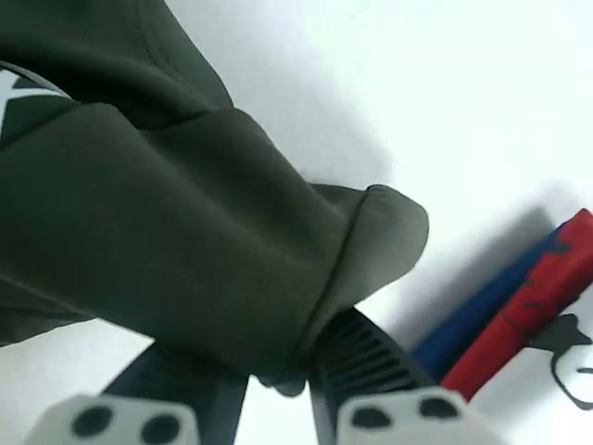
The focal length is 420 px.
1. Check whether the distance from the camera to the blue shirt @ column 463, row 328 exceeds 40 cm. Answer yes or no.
No.
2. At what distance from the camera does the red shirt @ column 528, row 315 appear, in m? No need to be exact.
0.19 m.
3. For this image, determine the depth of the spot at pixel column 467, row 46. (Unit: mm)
205 mm.
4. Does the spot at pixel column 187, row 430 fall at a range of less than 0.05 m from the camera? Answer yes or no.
No.
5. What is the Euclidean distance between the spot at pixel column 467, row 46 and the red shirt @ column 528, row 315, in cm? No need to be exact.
13 cm.
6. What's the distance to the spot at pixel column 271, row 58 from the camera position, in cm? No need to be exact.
20 cm.
